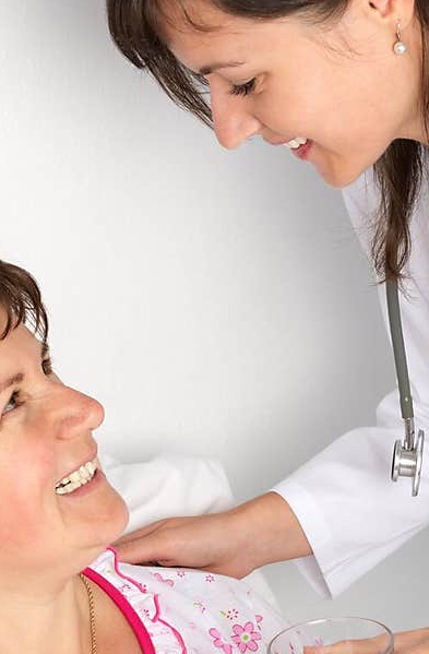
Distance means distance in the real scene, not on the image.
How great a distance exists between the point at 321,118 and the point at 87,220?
1.54 feet

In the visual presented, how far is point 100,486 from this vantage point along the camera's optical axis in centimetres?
153

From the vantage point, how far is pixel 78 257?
74.0 inches

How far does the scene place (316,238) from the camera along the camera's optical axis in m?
2.23

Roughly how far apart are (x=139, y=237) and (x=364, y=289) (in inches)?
19.3

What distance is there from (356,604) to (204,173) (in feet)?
2.53

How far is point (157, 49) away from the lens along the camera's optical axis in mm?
1583

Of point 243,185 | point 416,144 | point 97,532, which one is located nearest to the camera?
point 97,532

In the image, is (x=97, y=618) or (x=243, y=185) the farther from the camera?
(x=243, y=185)

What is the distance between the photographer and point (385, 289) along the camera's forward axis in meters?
1.86

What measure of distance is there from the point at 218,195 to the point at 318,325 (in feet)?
1.03

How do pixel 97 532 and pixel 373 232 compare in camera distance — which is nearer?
pixel 97 532

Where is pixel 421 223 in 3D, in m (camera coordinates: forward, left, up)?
(1.82, -0.25, 0.12)

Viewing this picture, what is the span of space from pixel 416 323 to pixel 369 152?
443mm

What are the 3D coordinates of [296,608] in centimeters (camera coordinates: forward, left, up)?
(230, -13, -43)

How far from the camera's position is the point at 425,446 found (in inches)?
79.3

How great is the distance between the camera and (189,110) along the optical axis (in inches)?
71.0

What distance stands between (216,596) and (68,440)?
0.37 metres

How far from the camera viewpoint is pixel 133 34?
1.54 meters

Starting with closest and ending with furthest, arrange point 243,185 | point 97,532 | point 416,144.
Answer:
point 97,532, point 416,144, point 243,185

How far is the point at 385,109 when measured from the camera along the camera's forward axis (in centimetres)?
153

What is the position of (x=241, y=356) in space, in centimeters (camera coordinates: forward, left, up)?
(216, -4, -4)

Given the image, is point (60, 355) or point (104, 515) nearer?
point (104, 515)
